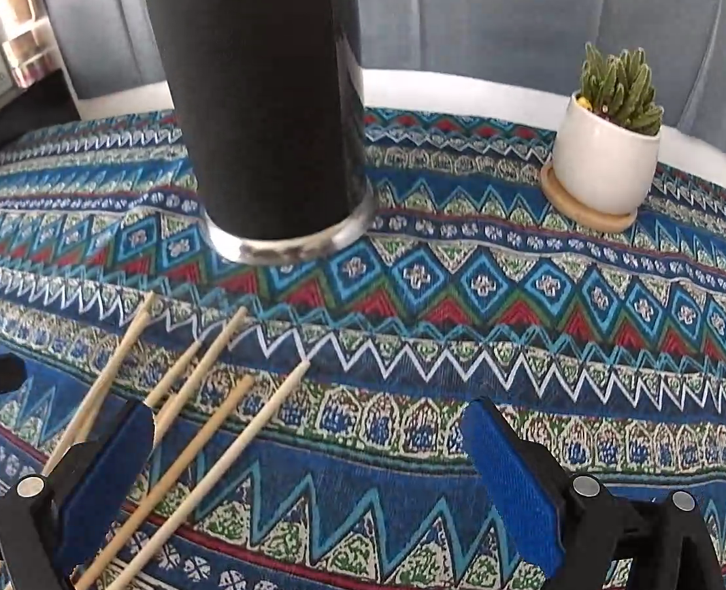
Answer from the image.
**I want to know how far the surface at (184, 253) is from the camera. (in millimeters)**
231

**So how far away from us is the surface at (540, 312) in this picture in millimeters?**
197

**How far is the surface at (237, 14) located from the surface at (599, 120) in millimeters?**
209

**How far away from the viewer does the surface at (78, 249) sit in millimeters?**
238

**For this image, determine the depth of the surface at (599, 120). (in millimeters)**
200

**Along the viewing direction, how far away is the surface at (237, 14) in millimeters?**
126

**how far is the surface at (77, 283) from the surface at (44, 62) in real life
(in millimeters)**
565

